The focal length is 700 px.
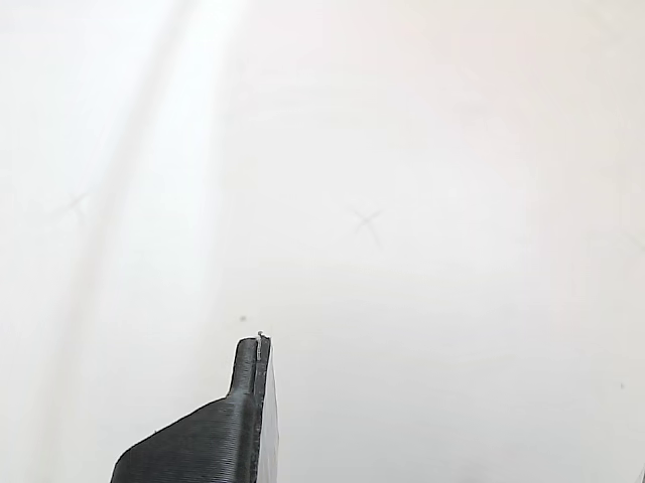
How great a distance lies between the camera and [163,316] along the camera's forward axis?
221 mm

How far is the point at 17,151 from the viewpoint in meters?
0.246

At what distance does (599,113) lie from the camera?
10.31 inches

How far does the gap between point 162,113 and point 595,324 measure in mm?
177

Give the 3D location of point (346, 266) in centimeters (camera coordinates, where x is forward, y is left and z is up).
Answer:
(23.1, -0.2, -0.7)

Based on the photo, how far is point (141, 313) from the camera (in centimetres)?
22.2

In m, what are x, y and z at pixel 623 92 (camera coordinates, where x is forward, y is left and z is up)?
(0.268, -0.121, 0.065)

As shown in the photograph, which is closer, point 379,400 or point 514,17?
point 379,400

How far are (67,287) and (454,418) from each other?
138mm

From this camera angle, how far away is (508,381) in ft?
0.715

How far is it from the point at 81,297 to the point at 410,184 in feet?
0.400

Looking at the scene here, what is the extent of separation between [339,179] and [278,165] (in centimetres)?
2.2

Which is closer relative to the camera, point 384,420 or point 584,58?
point 384,420

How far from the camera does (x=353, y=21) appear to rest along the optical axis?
273mm

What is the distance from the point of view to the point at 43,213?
0.770 ft

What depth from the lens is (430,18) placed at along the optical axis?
0.907 feet

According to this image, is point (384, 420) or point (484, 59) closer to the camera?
point (384, 420)

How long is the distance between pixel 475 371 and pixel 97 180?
149 mm

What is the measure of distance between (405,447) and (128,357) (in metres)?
0.094

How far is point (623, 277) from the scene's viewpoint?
234mm

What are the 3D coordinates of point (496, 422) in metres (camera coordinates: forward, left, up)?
(0.213, -0.050, -0.057)
